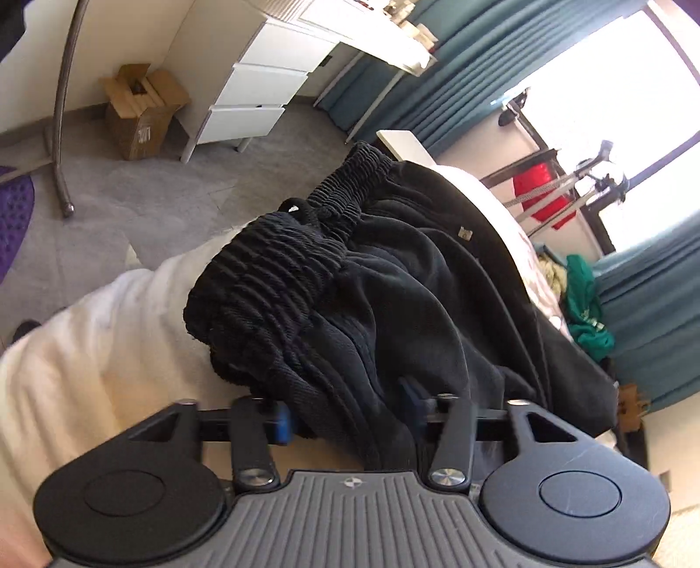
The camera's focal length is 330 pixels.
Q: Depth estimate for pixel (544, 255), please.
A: Maybe 1528 millimetres.
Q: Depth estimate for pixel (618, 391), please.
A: Maybe 1532 millimetres.
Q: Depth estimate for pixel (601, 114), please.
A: Maybe 1286 millimetres.
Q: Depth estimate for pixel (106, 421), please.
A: Maybe 146 millimetres.
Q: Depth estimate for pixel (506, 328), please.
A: Maybe 360 millimetres.
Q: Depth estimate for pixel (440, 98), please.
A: Maybe 1524 millimetres.
